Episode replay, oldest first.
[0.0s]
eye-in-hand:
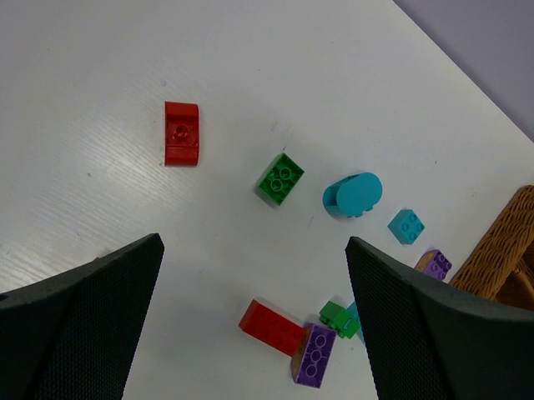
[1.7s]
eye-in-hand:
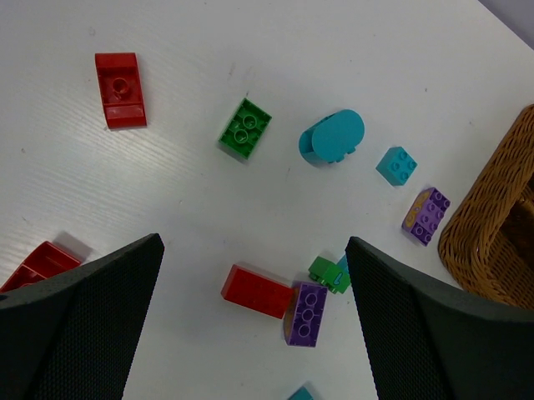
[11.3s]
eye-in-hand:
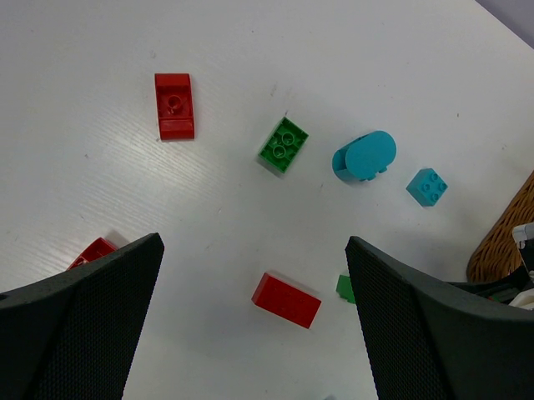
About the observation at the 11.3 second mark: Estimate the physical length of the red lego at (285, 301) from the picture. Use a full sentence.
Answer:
The real-world length of the red lego at (285, 301) comes to approximately 0.065 m.
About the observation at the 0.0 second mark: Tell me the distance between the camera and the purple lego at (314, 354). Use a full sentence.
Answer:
Along the camera's viewing axis, the purple lego at (314, 354) is 0.347 m out.
